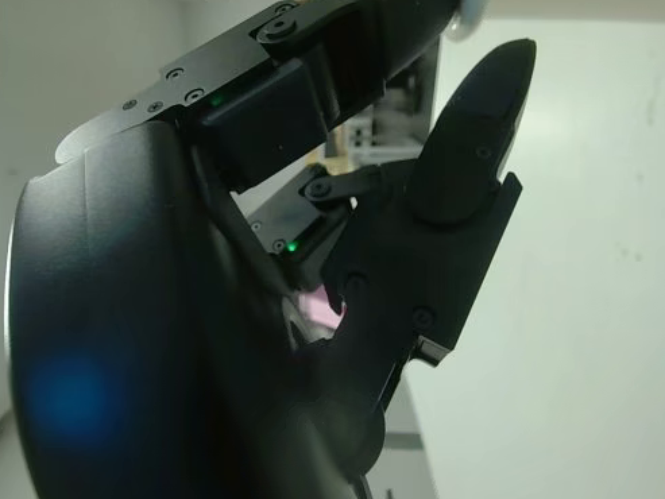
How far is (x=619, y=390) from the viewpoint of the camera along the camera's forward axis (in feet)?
0.821

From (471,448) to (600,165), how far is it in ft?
1.272

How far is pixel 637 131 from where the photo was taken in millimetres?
229

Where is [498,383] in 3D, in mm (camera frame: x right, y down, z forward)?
(168, 136, 422)

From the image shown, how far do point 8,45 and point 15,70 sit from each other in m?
0.170

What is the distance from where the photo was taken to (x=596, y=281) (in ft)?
0.878

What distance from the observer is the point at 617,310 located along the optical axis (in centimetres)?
25.1

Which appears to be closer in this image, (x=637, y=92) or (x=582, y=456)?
(x=637, y=92)

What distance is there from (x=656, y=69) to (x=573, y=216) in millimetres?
106

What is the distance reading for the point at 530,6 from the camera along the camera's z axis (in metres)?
0.140

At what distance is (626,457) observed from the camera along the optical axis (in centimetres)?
24.7

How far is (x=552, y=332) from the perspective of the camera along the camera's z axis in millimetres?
321

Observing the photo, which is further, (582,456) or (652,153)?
(582,456)

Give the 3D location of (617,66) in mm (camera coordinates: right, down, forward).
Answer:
(171, -110, 241)

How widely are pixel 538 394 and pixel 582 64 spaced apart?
25.6 centimetres

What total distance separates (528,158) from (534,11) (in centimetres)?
22.5

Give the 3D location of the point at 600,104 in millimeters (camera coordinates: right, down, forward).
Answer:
(171, -93, 258)

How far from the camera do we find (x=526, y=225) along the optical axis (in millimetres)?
354

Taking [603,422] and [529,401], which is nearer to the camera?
[603,422]

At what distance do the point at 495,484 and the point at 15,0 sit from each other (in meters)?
3.790

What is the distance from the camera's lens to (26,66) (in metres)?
2.767
